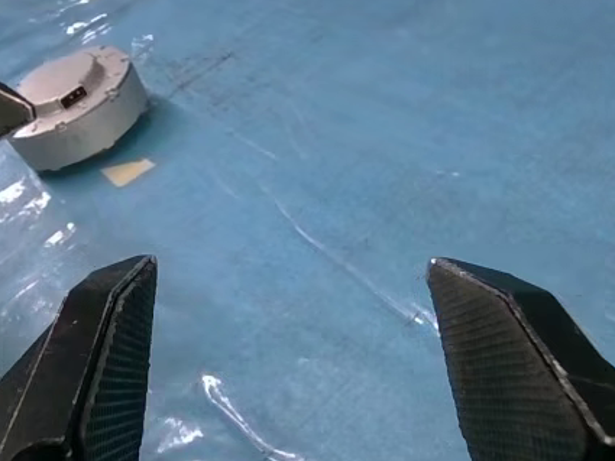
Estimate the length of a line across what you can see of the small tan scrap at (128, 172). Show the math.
Physical span ≈ 2.9 cm
Edge pixels: (108, 179), (154, 164)
Apparent span = √((154 − 108)² + (179 − 164)²) = 48 px
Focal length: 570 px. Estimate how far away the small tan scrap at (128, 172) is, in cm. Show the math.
Distance from the camera = focal length × physical span ÷ apparent span = 570 × 2.9 ÷ 48 = 34.4 cm
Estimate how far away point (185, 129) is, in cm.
35.4
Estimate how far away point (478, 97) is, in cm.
27.9
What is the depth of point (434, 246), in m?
0.23
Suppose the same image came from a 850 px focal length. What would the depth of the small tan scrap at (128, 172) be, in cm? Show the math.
Distance from the camera = focal length × physical span ÷ apparent span = 850 × 2.9 ÷ 48 = 51.4 cm
